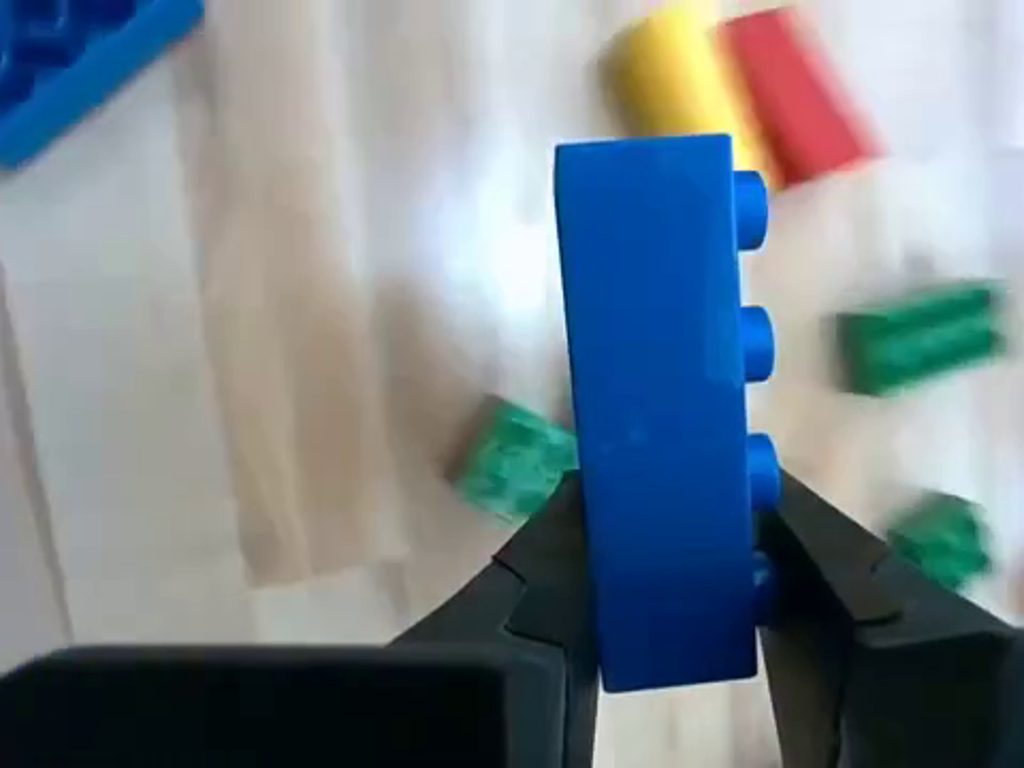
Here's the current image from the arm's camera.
Figure out the length of the blue block near <662, 214>. (in centimeters) Return JSON.
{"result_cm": 6.0}
Looking at the green block near <909, 340>, how wide is it? (in centimeters) Return JSON.
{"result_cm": 3.0}
Next: the blue block near <662, 214> or the yellow block near <673, 77>, which is closer to the camera? Return JSON.
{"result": "blue block"}
Width across the blue block near <662, 214>, please. (in centimeters) Return JSON.
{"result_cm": 1.9}
How far is it from the yellow block near <673, 77> over to the blue block near <662, 214>? (in centimeters) Return JSON.
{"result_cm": 15.4}
